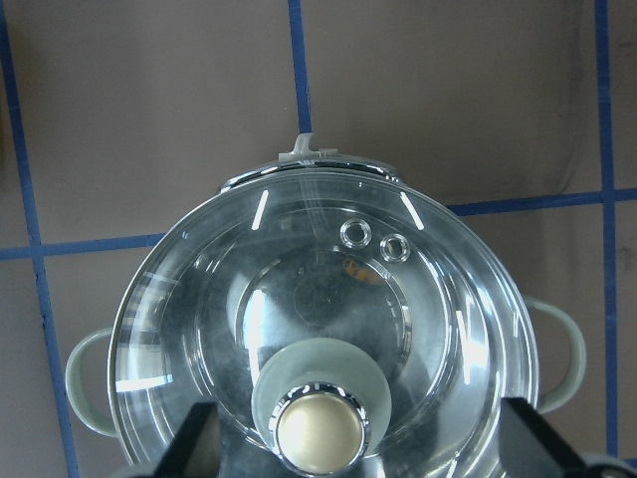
From the viewpoint of this photo, the surface at x=562, y=199 is 0.377 metres away.
From the lens, the surface at x=315, y=116 is about 0.374 metres away.
From the viewpoint of this photo, the surface at x=381, y=144 is 0.375 metres away.
Between the surface at x=349, y=234 and the surface at x=192, y=166, the one lying at greater depth is the surface at x=192, y=166.
From the lens, the surface at x=48, y=213 is about 0.389 metres away.
The straight-line distance between the surface at x=226, y=102 and the surface at x=381, y=144 is 0.131 metres.
